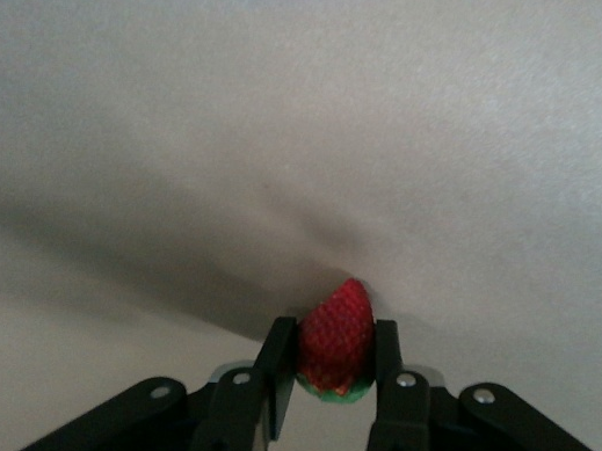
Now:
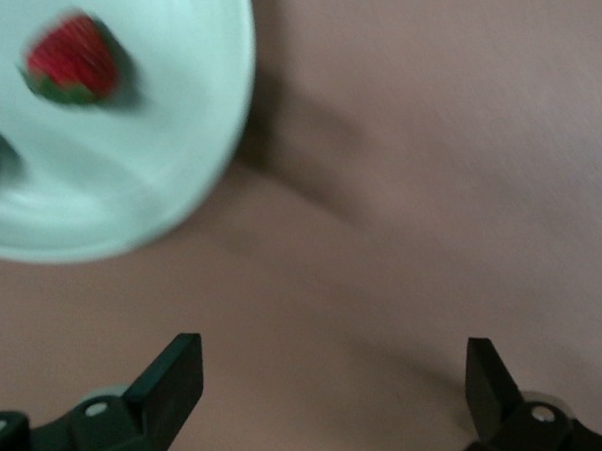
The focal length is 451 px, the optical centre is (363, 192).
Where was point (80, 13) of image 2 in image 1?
out of view
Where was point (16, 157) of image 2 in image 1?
out of view
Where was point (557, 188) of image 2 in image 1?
out of view
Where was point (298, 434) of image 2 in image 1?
out of view
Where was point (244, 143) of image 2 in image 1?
out of view
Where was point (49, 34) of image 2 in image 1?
out of view
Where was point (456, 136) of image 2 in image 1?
out of view
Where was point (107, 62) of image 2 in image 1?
out of view
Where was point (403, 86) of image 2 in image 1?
out of view
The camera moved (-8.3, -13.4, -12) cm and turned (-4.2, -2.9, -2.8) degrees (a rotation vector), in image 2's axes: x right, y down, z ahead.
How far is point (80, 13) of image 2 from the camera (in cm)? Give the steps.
Match in image 1: out of view, so can't triangulate
Depth ~ 18.0 cm
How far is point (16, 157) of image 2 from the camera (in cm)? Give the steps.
Match in image 1: out of view, so can't triangulate
Depth ~ 20.2 cm
